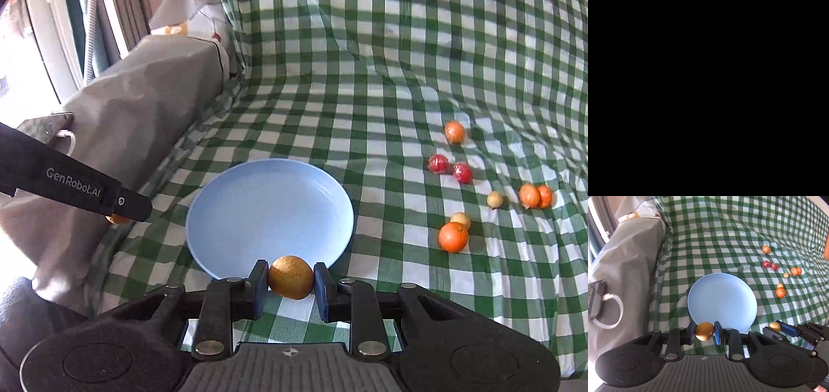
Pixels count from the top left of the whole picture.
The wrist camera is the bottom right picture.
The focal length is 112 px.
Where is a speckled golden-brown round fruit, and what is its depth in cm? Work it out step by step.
Position in the image: (704, 331)
Opposite edges: (704, 341), (705, 321)
Apparent span = sqrt((705 - 704)^2 + (341 - 321)^2) = 20 px
Actual span: about 2.5 cm
Distance = focal length * actual span / apparent span = 112 * 2.5 / 20 = 14.0 cm
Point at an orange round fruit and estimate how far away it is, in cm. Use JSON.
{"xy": [780, 292], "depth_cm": 33.5}
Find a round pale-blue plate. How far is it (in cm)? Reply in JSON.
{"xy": [723, 292], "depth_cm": 33.9}
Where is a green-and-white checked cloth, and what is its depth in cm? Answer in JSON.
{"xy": [716, 241], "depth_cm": 47.3}
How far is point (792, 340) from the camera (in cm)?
26.9
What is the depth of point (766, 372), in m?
0.042
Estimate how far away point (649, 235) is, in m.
0.290
